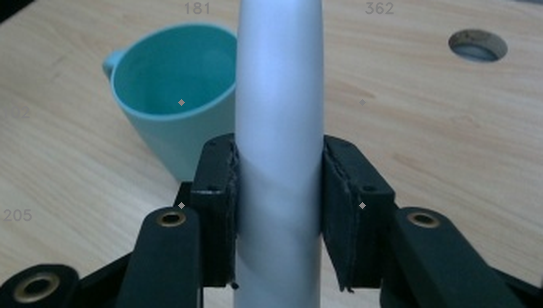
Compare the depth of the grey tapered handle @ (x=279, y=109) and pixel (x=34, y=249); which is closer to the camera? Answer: grey tapered handle @ (x=279, y=109)
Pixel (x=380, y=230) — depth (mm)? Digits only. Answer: 77
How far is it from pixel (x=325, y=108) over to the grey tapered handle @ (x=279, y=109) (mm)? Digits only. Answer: 228
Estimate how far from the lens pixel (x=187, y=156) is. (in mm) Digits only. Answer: 227
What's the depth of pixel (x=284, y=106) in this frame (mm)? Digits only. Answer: 88
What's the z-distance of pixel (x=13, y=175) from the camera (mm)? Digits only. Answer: 295
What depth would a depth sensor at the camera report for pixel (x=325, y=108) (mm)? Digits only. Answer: 310
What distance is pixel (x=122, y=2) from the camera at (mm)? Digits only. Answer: 439
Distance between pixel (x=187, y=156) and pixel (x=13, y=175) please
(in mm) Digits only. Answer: 189
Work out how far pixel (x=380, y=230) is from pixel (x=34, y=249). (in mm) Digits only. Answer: 276
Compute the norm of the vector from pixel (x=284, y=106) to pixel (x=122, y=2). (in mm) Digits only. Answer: 445
